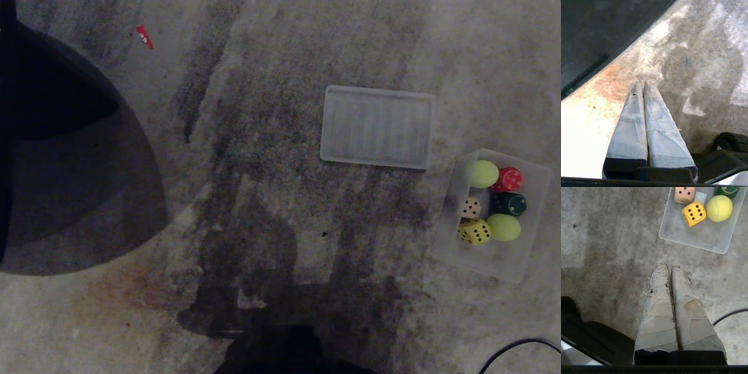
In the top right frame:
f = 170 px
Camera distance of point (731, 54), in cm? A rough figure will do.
approximately 57 centimeters
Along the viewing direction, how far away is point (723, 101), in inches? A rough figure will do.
approximately 23 inches
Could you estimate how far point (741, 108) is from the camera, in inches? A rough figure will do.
approximately 24 inches
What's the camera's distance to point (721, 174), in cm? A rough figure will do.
approximately 36 centimeters
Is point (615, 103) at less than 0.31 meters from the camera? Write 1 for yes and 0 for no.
0
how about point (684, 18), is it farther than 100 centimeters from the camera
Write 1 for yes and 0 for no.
0
